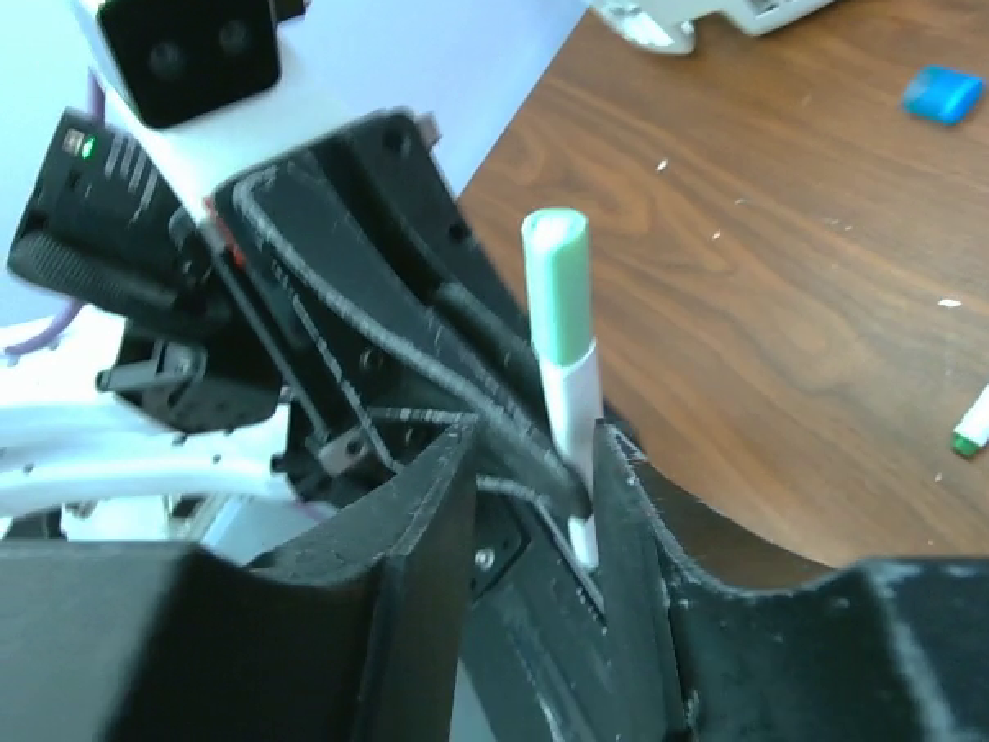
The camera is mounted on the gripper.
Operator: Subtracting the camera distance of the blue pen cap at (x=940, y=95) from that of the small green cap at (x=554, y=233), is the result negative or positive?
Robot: Negative
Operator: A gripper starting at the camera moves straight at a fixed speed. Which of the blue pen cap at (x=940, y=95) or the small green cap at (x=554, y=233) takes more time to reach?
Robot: The blue pen cap
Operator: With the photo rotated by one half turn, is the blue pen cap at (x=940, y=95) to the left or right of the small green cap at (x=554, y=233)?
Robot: Left
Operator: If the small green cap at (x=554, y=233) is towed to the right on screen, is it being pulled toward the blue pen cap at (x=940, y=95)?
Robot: Yes
